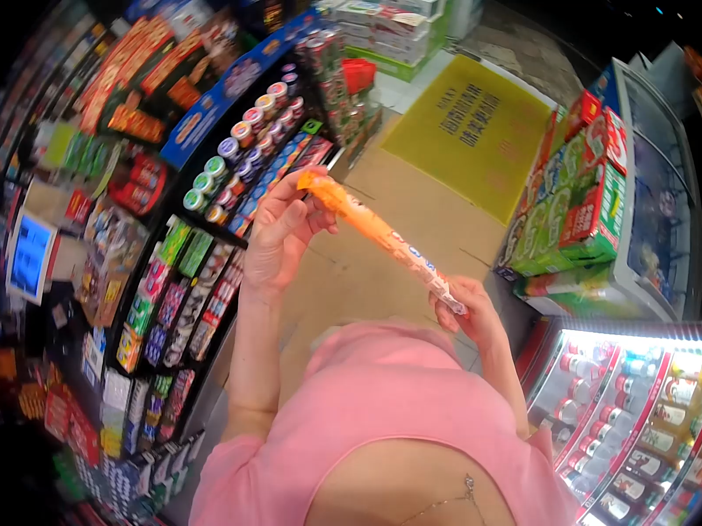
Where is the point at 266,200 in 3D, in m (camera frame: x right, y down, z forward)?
(-0.090, -0.066, 0.269)

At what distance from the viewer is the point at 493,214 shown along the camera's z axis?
127.6 centimetres

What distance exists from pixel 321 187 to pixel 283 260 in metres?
0.09

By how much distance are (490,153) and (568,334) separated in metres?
1.09

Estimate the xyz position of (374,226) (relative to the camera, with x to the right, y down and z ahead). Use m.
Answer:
(0.024, -0.037, 0.271)

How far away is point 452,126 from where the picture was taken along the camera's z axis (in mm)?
1388

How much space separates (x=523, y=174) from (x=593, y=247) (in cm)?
101.9

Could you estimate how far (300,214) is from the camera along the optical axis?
228 millimetres

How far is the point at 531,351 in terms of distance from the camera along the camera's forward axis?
1.11 m

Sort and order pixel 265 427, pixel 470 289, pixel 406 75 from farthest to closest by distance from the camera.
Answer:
pixel 406 75
pixel 470 289
pixel 265 427

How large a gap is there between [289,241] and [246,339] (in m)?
0.13

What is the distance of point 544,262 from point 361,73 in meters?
1.05

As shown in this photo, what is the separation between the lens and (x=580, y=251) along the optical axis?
606mm

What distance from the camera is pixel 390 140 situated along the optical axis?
1394mm

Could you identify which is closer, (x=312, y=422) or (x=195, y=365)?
(x=312, y=422)

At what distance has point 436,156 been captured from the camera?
135.2 cm

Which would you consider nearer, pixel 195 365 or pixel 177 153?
pixel 177 153

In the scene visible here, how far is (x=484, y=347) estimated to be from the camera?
34.7 cm

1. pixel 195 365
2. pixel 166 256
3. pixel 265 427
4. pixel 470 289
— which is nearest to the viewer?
pixel 265 427

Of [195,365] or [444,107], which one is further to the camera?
[444,107]

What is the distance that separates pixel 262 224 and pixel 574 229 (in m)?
0.88

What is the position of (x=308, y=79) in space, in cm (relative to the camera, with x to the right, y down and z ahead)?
(-15.8, -64.3, 77.5)

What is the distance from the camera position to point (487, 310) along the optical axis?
0.33 meters
